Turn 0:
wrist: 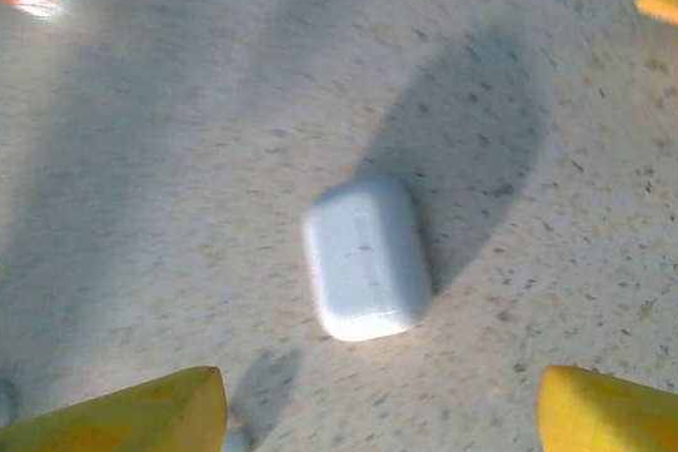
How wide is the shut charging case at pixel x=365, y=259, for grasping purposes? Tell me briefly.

About 4.4 cm.

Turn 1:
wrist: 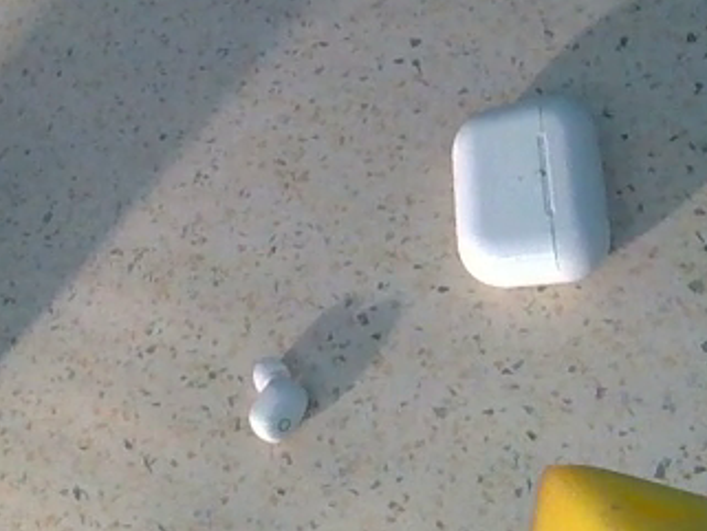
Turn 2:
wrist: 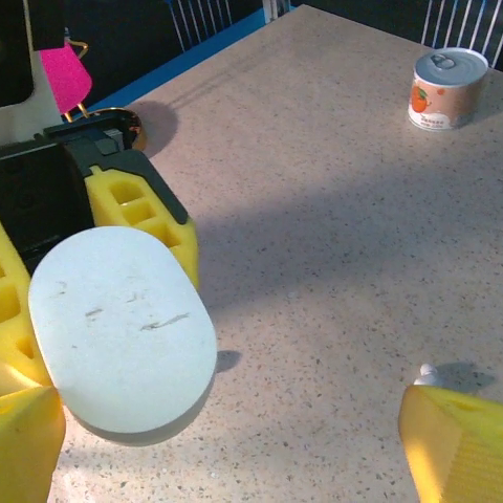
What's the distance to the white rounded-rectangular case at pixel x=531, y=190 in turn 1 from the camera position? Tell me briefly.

Looks like 25.6 cm.

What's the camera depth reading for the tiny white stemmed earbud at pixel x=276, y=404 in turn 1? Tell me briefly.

27.7 cm.

